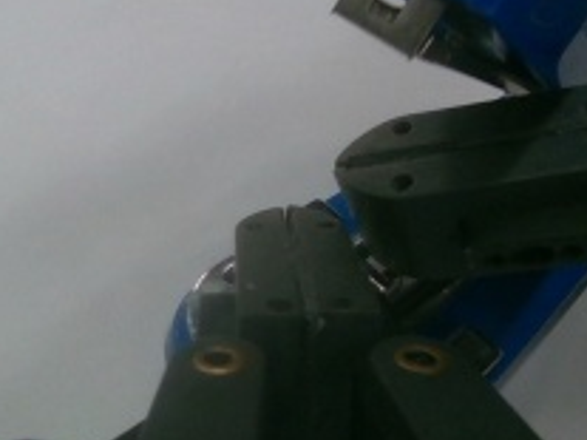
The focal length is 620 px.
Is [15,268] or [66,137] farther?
[66,137]

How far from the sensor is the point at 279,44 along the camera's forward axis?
0.21m

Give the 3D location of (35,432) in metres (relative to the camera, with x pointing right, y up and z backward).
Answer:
(-0.053, -0.044, -0.120)

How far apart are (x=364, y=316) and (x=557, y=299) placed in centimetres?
9.6

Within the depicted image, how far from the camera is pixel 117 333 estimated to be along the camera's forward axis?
13.6cm

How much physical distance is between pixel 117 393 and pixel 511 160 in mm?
90

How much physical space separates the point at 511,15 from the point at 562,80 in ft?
0.06

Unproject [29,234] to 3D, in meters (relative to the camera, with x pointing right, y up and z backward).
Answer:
(-0.067, -0.004, -0.151)

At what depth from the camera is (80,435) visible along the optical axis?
4.77 inches

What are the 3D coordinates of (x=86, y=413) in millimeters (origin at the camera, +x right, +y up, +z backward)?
(-43, -40, -124)

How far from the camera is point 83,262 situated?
0.15 m

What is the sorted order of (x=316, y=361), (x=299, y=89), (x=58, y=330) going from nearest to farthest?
(x=316, y=361) → (x=58, y=330) → (x=299, y=89)

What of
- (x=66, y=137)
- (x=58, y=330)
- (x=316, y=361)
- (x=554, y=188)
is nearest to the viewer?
(x=316, y=361)

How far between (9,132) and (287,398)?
142mm

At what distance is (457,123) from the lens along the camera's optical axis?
0.322 ft

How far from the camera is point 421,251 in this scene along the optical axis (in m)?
0.10

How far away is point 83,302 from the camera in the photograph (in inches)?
5.53

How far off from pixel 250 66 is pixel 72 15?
6.8 centimetres

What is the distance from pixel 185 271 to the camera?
14.9 cm

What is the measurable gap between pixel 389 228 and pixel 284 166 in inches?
3.31

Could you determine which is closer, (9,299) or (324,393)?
(324,393)

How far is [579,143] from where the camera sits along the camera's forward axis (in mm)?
88
